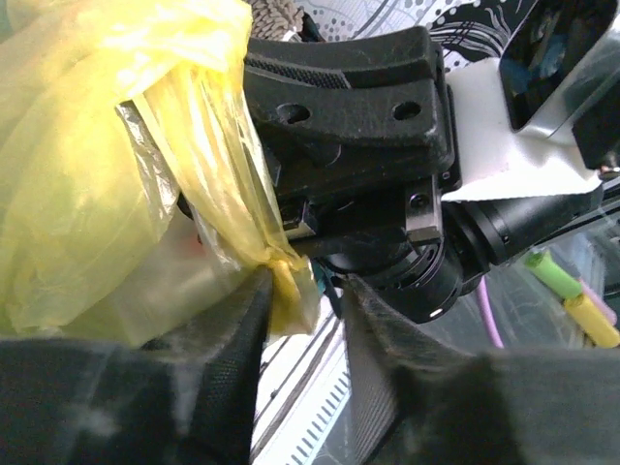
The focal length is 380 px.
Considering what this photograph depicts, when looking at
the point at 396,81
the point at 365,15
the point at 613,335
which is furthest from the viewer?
the point at 613,335

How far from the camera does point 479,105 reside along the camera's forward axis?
0.460 feet

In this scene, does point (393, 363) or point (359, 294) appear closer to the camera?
point (393, 363)

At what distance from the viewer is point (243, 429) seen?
0.328 feet

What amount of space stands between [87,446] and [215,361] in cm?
3.3

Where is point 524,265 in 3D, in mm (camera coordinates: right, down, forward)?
(482, 60, 836)

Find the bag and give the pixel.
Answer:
(289, 291)

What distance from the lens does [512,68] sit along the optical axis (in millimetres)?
136

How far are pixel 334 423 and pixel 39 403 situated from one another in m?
0.496

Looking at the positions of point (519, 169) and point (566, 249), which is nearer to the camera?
point (519, 169)

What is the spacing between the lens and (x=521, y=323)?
753 millimetres

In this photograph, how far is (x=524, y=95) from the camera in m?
0.130

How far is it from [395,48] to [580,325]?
3.189 ft

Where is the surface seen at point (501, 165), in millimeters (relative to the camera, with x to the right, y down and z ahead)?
(67, -26, 131)

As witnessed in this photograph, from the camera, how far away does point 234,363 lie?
3.38 inches

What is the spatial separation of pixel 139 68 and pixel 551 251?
1050mm

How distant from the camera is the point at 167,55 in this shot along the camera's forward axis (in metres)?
0.095

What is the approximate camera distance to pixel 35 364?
3.3cm
